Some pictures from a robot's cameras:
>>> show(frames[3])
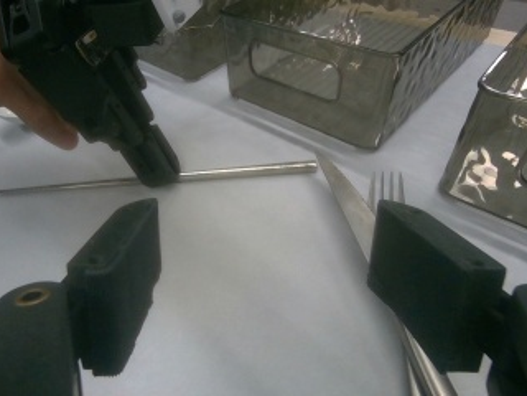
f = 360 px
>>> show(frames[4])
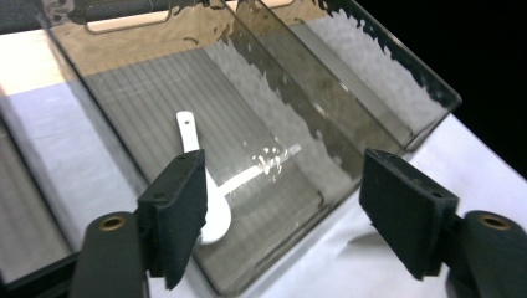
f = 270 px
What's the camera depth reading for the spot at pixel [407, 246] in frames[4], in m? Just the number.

0.077

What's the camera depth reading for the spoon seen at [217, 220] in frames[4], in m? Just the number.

0.213

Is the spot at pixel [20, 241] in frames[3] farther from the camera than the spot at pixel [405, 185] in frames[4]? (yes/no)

yes

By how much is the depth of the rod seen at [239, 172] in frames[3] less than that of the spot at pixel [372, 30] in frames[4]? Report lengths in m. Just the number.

0.101

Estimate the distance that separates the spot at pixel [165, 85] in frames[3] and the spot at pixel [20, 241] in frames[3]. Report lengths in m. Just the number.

0.209

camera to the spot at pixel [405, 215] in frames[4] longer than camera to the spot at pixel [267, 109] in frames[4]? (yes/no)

no

